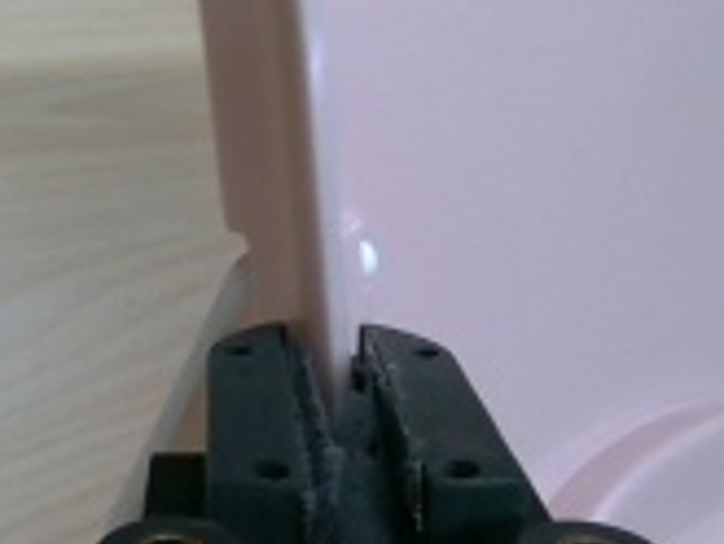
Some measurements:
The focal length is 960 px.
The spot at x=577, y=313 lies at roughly 21 centimeters from the camera.
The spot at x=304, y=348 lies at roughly 12 centimeters from the camera.
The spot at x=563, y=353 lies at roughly 21 centimeters from the camera.
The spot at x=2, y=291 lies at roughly 26 centimeters from the camera.
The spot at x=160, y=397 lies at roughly 28 centimeters from the camera.
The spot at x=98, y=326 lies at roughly 28 centimeters from the camera.
